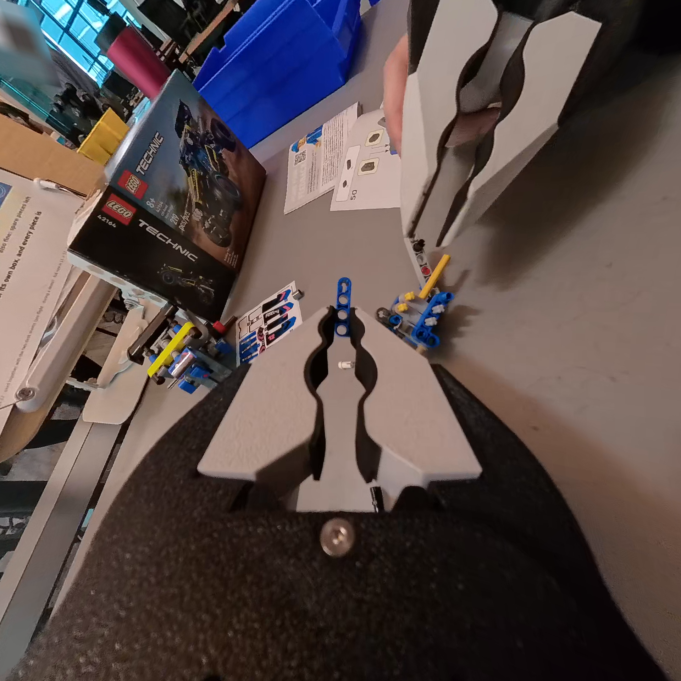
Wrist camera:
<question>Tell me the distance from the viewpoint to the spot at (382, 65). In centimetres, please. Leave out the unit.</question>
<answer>37.1</answer>
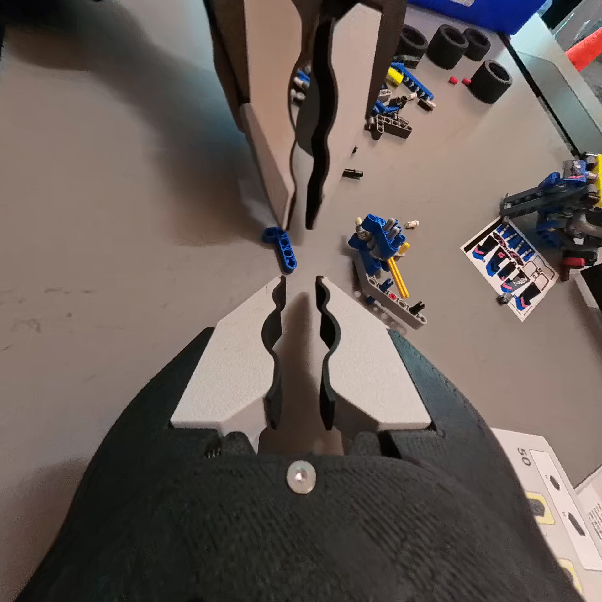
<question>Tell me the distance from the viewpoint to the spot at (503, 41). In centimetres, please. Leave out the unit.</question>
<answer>41.2</answer>
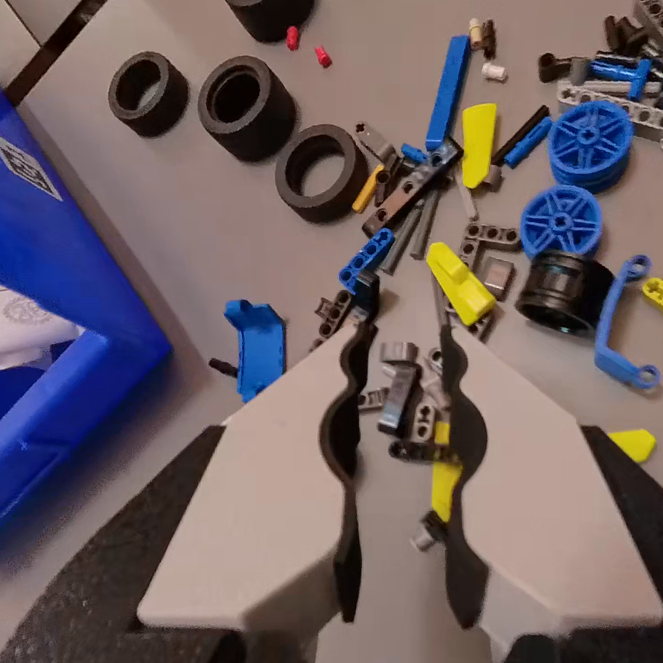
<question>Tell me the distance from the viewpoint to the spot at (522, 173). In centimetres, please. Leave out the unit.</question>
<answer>20.9</answer>
